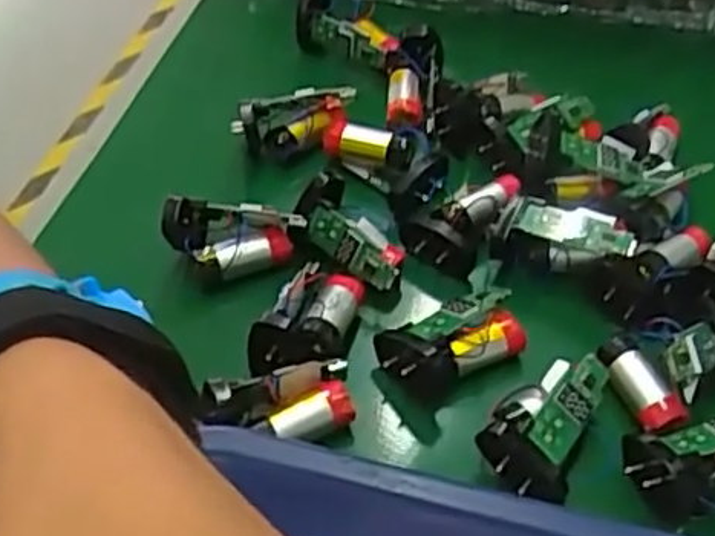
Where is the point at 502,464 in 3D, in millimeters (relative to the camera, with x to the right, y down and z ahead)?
(46, 63, 299)

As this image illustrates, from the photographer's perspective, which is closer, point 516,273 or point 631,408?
point 631,408

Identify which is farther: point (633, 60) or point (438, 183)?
point (633, 60)

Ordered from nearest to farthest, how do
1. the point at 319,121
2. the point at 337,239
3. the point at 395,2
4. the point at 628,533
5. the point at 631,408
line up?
the point at 628,533 < the point at 631,408 < the point at 337,239 < the point at 319,121 < the point at 395,2

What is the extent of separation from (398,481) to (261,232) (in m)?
0.128

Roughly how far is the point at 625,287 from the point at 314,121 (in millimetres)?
151

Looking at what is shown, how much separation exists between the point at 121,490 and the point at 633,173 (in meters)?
0.280

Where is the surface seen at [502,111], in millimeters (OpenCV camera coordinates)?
(64, -69, 408)

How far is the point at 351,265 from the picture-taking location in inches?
13.71

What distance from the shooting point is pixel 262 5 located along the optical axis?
503mm

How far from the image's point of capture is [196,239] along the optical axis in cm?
35.2

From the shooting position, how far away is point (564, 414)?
304 mm

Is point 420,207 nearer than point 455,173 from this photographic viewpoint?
Yes

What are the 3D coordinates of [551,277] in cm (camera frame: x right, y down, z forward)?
(7.7, 0.4, 36.7)

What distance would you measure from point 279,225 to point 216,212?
0.084ft

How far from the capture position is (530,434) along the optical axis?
298mm

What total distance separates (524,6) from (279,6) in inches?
5.09

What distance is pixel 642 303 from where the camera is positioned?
0.345 metres

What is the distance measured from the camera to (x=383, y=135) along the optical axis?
391 mm

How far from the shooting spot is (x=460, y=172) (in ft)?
1.380

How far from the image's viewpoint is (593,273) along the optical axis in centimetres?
35.1

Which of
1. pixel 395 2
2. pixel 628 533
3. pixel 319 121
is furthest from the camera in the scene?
pixel 395 2

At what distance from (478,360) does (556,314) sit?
2.07 inches
